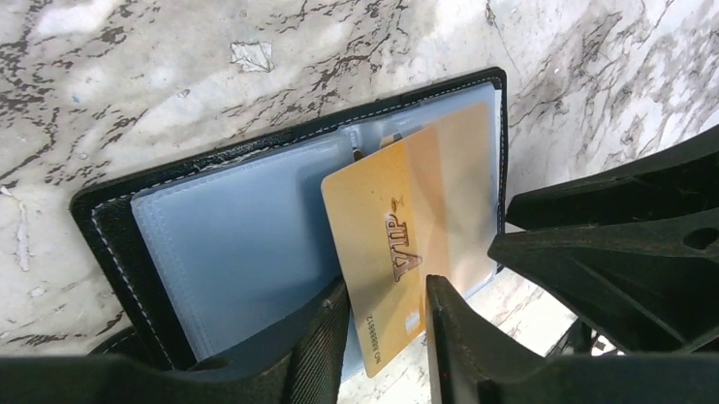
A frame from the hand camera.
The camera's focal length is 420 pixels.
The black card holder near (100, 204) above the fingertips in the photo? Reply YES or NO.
YES

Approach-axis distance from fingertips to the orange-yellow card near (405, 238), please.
1.6 centimeters

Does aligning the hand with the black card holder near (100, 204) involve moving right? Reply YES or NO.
NO

